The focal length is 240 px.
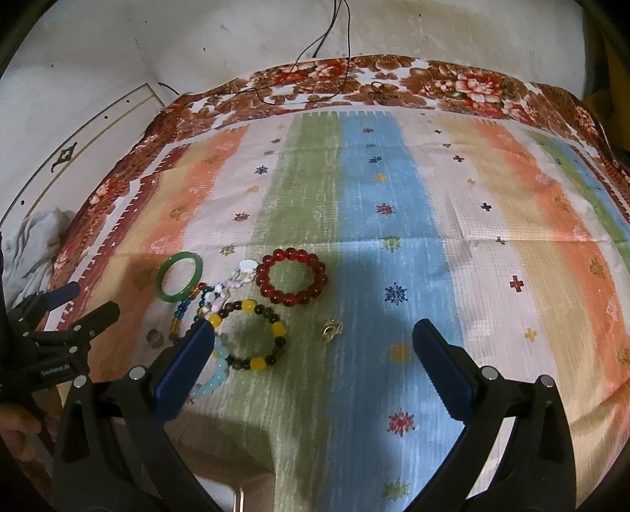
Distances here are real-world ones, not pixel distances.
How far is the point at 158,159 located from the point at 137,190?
0.147 metres

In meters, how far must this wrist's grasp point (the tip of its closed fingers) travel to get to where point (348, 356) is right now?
0.083

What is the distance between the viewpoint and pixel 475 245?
0.231 metres

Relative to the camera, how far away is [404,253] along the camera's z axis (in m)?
0.245

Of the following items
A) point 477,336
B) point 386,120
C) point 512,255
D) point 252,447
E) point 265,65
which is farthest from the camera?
point 265,65

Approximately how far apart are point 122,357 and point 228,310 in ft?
0.533

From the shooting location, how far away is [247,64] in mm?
760

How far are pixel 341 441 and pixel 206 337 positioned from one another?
0.443 ft

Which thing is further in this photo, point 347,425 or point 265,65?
point 265,65

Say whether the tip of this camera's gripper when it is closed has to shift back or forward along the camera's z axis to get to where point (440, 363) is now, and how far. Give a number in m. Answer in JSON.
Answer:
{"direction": "back", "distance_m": 0.051}

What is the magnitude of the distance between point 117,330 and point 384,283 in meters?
0.337

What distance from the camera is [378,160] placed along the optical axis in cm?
35.7

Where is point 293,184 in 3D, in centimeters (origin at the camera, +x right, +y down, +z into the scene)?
(-3.2, -10.6, 35.1)

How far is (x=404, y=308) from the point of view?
208 mm

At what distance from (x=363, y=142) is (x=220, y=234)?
29.5 centimetres

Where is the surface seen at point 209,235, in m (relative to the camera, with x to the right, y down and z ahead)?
(-0.145, -0.027, 0.311)

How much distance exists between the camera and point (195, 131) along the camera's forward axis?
619mm

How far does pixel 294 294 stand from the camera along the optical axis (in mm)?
235

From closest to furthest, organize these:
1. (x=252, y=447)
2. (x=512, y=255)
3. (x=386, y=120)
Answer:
(x=252, y=447) < (x=512, y=255) < (x=386, y=120)

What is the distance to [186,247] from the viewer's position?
0.305 metres

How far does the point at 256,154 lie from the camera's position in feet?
1.419

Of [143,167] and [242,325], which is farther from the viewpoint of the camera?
[143,167]

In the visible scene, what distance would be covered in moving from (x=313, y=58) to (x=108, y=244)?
927 mm

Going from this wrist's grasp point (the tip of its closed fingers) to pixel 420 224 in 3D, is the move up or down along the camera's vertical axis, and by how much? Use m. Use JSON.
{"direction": "up", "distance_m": 0.072}

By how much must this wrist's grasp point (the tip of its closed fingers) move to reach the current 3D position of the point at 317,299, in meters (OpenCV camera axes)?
(0.002, 0.006, 0.101)

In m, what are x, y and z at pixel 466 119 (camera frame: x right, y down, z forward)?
(0.373, -0.334, 0.440)

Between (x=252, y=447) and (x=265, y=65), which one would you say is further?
(x=265, y=65)
